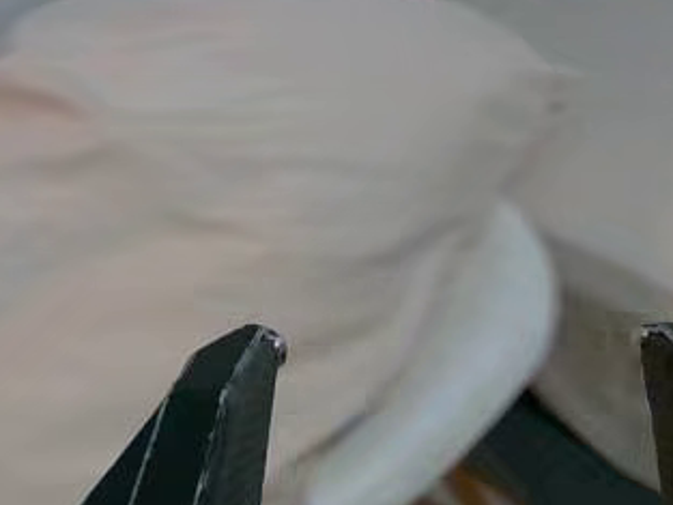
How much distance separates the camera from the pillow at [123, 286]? The pillow at [123, 286] sits 48.2 cm from the camera.
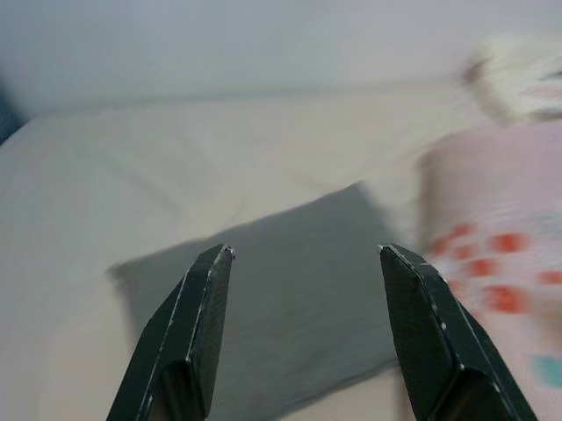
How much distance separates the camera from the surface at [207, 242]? The surface at [207, 242] sits 48.8 cm from the camera.
